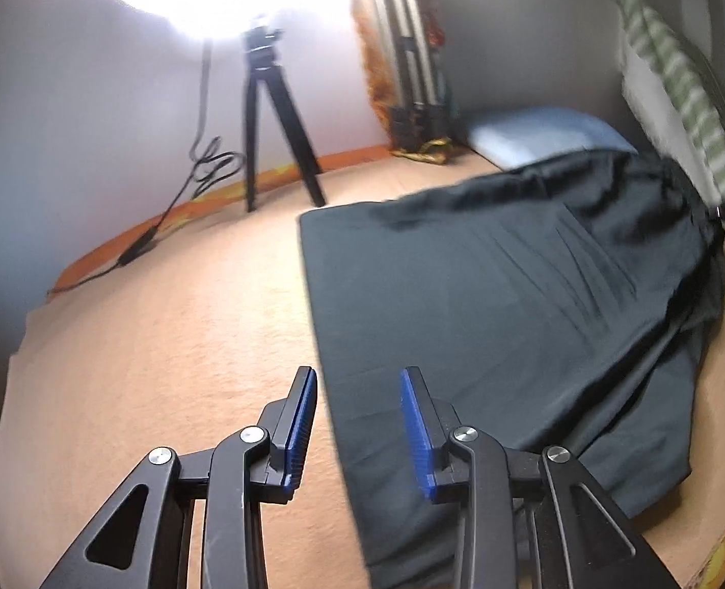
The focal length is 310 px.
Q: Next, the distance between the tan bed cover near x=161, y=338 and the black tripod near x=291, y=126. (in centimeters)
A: 26.4 centimeters
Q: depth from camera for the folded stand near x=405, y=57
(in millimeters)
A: 335 millimeters
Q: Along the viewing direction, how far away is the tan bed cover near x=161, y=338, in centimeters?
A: 24.3 centimeters
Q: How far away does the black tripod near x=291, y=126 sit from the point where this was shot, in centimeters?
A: 31.6 centimeters
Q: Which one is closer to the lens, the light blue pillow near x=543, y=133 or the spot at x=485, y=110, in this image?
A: the light blue pillow near x=543, y=133
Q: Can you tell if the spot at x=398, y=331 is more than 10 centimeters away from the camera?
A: yes
